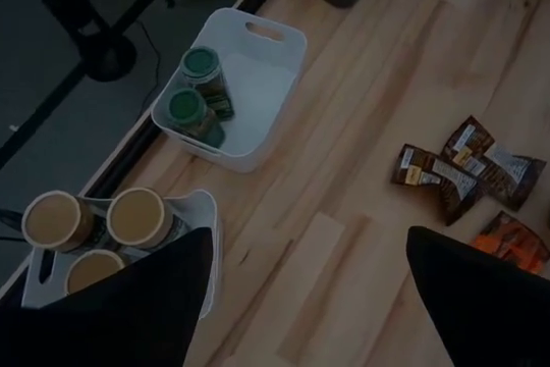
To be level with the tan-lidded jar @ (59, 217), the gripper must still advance 19.1 centimeters.
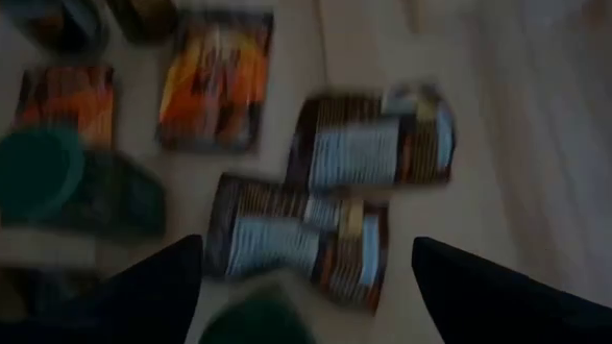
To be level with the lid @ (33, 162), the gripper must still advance 4.3 centimeters.
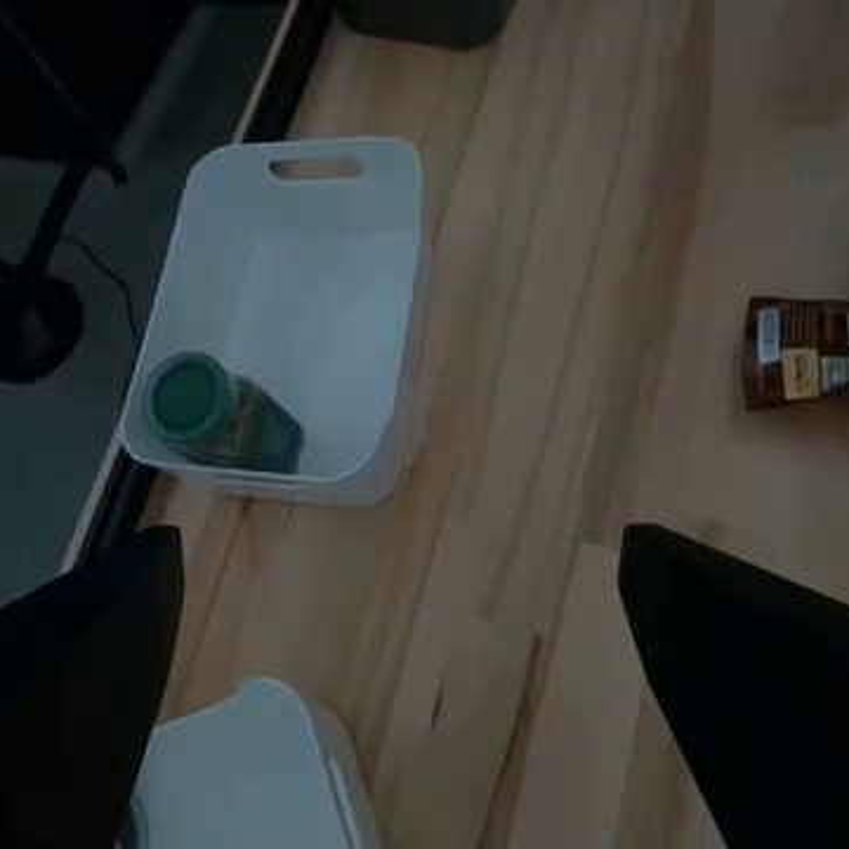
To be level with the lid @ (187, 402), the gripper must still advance 23.7 centimeters.
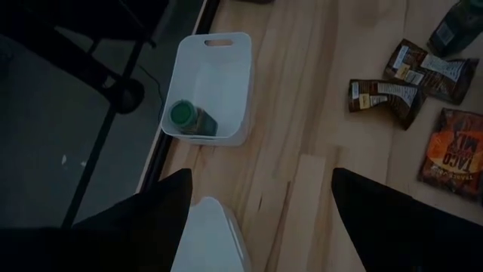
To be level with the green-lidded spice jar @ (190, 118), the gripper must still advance 25.6 centimeters.
